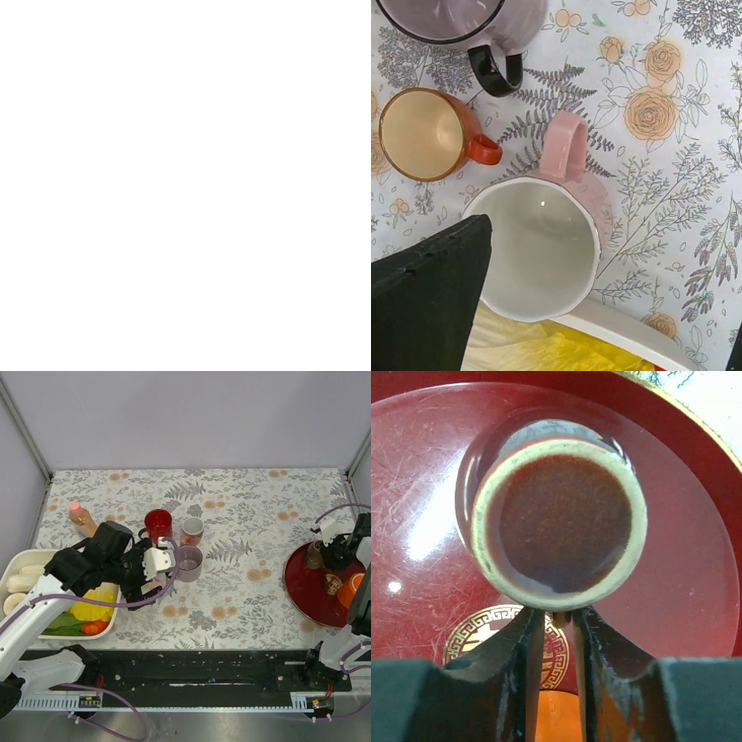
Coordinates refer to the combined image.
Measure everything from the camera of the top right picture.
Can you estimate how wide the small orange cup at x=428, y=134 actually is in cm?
7.0 cm
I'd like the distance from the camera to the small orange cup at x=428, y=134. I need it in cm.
30.0 cm
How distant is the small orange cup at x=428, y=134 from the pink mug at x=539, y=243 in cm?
11.2 cm
